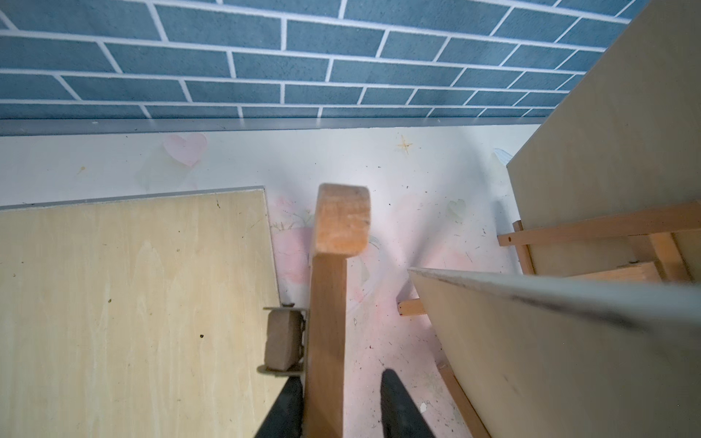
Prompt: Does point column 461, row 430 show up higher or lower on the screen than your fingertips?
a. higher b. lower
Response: b

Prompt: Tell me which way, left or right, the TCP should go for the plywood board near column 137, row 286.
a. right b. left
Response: b

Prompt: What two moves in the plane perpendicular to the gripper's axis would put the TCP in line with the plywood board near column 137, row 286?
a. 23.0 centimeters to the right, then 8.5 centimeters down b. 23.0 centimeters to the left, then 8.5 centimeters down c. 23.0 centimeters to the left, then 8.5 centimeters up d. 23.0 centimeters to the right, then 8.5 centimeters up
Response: b

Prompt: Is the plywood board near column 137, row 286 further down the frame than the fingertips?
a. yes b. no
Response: b

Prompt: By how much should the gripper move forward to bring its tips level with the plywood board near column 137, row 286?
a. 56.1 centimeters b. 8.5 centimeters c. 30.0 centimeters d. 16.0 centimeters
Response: d

